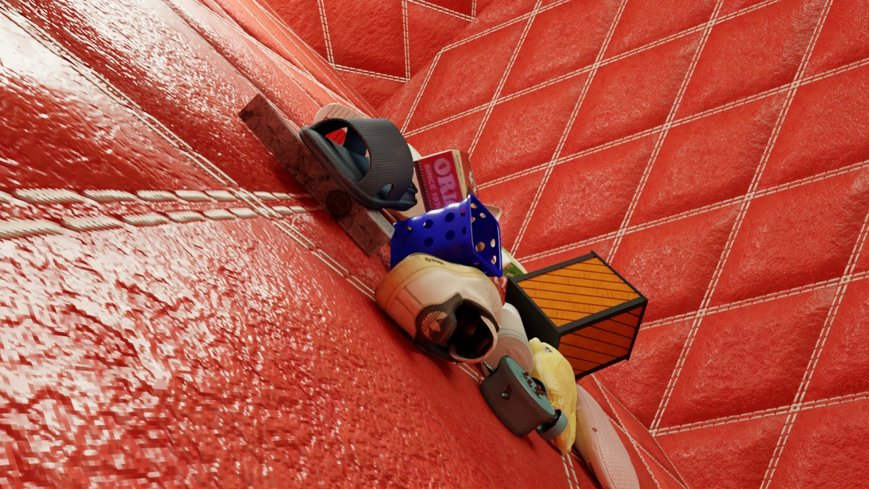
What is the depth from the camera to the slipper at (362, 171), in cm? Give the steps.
Edge pixels: (331, 118), (405, 210)
Physical size across the view ≈ 14.2 cm
Size in pixels = sqrt((405 - 331)^2 + (210 - 118)^2) = 118 px
Focal length ≈ 620 px
Depth = focal length * physical size / size in pixels = 620 * 14.2 / 118 = 74.6 cm
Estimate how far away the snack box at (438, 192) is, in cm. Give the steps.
Edge pixels: (419, 159), (504, 302)
Physical size across the view ≈ 23.4 cm
Size in pixels = sqrt((504 - 419)^2 + (302 - 159)^2) = 166 px
Depth = focal length * physical size / size in pixels = 620 * 23.4 / 166 = 87.4 cm
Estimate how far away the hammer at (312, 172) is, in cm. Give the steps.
Edge pixels: (248, 102), (384, 245)
Physical size across the view ≈ 26.5 cm
Size in pixels = sqrt((384 - 248)^2 + (245 - 102)^2) = 197 px
Depth = focal length * physical size / size in pixels = 620 * 26.5 / 197 = 83.4 cm
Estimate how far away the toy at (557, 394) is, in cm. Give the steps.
Edge pixels: (534, 338), (570, 450)
Physical size across the view ≈ 16.2 cm
Size in pixels = sqrt((570 - 534)^2 + (450 - 338)^2) = 118 px
Depth = focal length * physical size / size in pixels = 620 * 16.2 / 118 = 85.1 cm
